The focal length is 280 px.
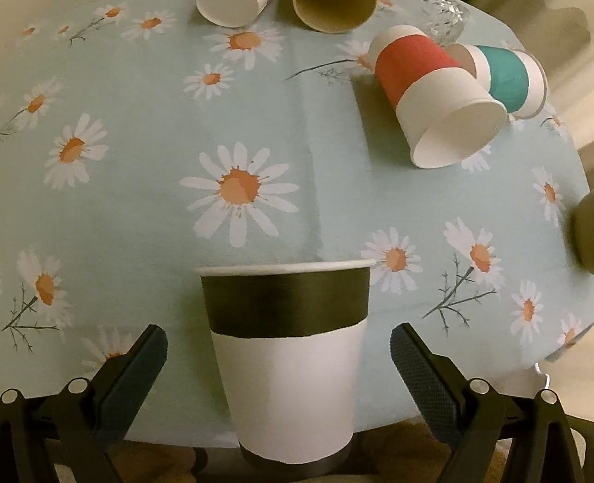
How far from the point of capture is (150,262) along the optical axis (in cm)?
14.6

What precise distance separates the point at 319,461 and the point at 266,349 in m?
0.057

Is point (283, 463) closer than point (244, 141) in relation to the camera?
Yes

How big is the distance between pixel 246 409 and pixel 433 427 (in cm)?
6.7

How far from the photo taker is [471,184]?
187 mm

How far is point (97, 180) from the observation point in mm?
150

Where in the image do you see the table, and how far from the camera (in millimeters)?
(143, 199), 152 millimeters

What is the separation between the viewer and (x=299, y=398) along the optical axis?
0.088m

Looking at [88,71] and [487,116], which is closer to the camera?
[487,116]

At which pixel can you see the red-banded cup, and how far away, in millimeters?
[432,98], 130 millimeters

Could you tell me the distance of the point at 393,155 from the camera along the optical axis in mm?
181

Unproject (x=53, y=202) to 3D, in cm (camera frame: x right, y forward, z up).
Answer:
(-16.7, 14.2, 2.8)

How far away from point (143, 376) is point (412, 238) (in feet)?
0.535

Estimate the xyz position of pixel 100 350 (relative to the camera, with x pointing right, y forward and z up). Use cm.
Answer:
(-11.6, 13.1, -6.5)

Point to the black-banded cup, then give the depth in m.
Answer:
(287, 355), 0.086 m

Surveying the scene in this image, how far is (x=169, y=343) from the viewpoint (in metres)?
0.139

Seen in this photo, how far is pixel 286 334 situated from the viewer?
8.6 centimetres

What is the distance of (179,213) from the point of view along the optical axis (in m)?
0.154

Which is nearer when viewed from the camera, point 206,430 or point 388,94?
point 206,430

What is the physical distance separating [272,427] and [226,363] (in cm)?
3.0
